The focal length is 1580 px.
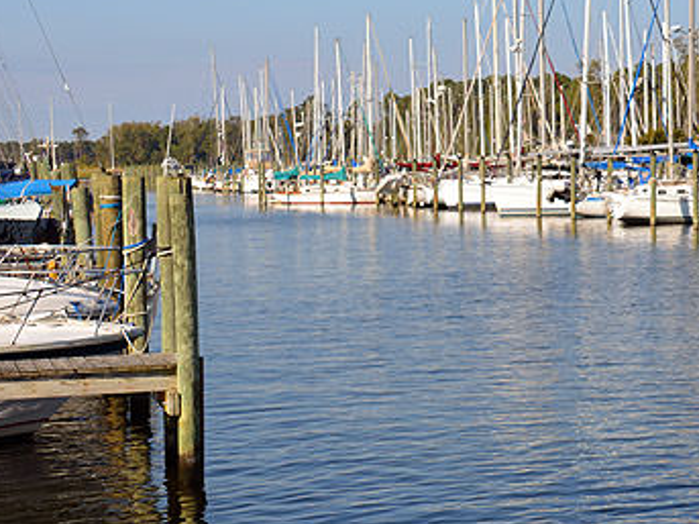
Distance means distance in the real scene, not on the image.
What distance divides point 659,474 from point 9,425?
7.53 metres

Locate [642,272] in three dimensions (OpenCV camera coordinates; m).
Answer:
(8.29, 0.29, 44.07)

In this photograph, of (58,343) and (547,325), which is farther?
(547,325)

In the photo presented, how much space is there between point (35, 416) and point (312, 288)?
23538 millimetres

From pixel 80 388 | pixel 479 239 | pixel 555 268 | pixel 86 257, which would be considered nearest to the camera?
pixel 80 388

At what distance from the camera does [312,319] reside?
111ft

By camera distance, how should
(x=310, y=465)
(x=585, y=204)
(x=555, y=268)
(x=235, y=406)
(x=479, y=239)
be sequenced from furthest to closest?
(x=585, y=204) → (x=479, y=239) → (x=555, y=268) → (x=235, y=406) → (x=310, y=465)

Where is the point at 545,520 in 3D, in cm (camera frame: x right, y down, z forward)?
(189, 250, 1510)

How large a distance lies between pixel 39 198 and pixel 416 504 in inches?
1224

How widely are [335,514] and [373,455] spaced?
274 centimetres

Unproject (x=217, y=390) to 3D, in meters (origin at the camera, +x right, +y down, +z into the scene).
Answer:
(-1.96, 1.91, 23.62)

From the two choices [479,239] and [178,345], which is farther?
[479,239]

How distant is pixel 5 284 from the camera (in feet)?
69.9

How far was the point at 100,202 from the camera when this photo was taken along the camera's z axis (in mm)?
24174

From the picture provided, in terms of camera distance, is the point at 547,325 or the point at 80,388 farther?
the point at 547,325

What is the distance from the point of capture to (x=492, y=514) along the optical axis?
15371 millimetres

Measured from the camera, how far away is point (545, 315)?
3354 cm

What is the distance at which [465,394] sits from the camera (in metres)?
22.7

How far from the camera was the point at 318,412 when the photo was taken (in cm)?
2130

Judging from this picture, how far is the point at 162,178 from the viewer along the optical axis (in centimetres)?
1657

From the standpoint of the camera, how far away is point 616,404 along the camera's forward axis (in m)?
21.4

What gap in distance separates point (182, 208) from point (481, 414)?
6.51 m

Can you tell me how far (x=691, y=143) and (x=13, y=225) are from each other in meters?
35.8
